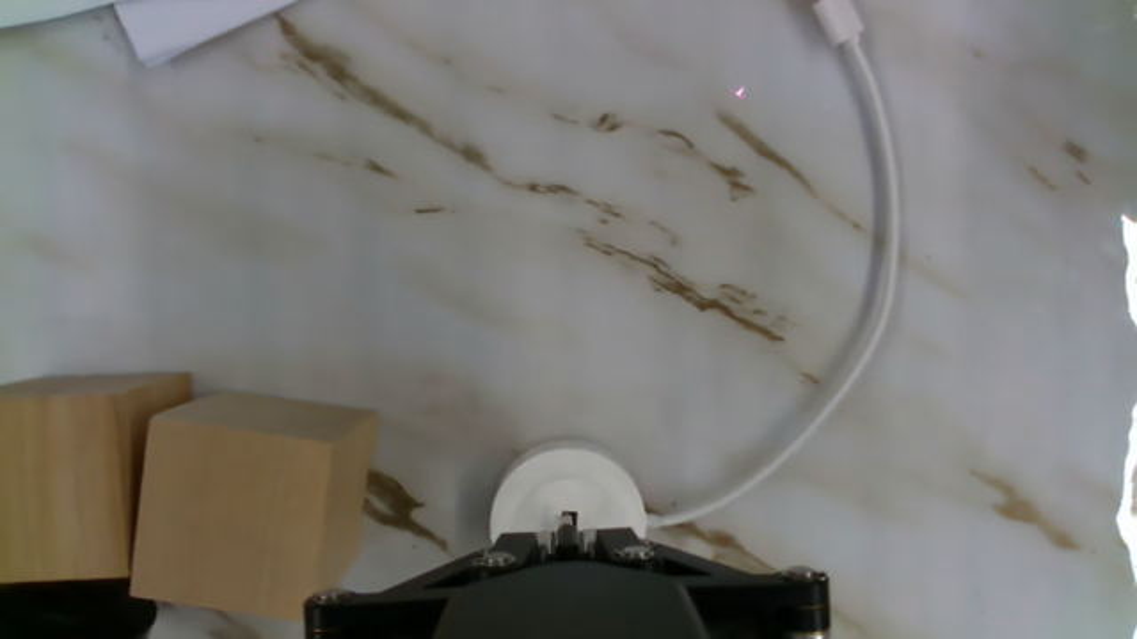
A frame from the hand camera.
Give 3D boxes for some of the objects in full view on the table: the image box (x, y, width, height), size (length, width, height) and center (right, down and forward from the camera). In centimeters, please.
- light wooden block: [131, 392, 246, 227], [6.0, 5.9, 5.8], [-10.2, 5.8, 27.5] cm

